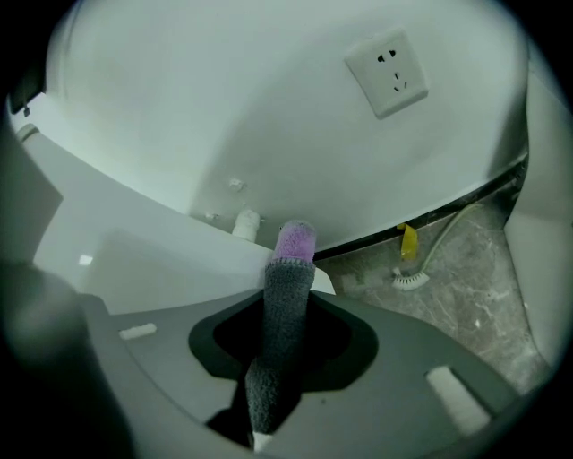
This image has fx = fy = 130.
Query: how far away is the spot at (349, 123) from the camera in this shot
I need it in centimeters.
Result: 14.7
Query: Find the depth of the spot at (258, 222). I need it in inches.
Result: 12.7
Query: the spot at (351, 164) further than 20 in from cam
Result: no
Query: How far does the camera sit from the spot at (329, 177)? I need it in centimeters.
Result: 22.8
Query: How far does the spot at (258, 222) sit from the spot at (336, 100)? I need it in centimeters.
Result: 27.7
